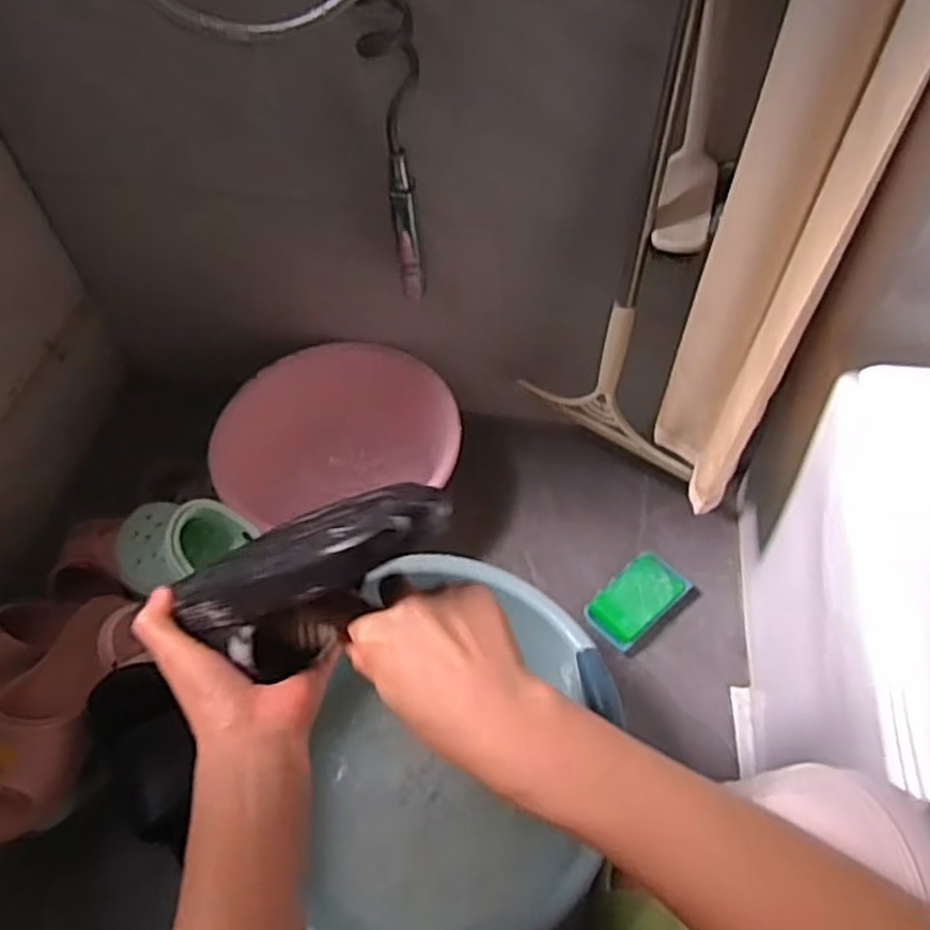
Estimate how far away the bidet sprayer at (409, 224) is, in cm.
83.4
